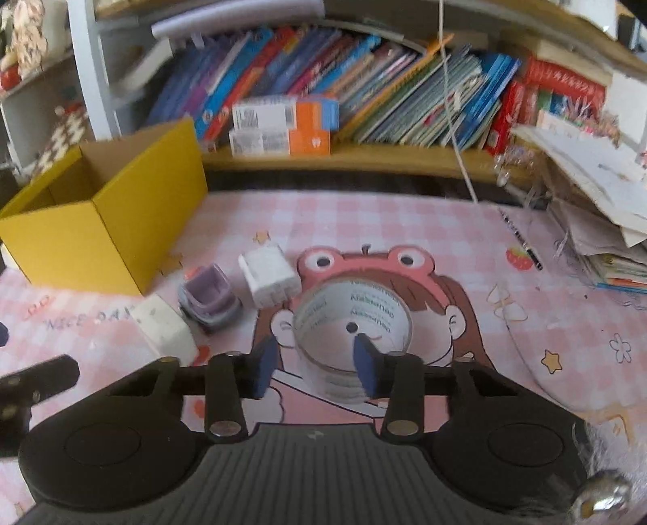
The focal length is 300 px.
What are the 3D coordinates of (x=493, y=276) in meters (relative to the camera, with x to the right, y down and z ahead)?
(0.192, 0.009, 0.282)

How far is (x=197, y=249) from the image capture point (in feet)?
1.08

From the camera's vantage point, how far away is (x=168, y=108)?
0.42m

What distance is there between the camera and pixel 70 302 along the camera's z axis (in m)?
0.27

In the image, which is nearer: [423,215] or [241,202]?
[423,215]

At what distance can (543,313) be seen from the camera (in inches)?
9.50

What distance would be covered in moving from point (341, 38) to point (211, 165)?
271 mm

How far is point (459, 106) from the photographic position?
38.1cm

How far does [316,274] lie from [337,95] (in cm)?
28.2

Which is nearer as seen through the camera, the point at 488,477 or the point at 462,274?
the point at 488,477

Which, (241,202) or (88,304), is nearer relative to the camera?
(88,304)

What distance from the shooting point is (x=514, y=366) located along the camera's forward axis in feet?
0.67

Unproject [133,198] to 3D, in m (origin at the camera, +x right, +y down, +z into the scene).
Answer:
(-0.175, -0.069, 0.251)

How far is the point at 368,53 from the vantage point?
1.128 ft

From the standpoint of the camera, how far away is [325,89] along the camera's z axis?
387 millimetres

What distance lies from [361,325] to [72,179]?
0.49 meters

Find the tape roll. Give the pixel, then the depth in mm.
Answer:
(351, 323), 251 mm

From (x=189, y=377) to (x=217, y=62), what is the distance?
46.4 centimetres
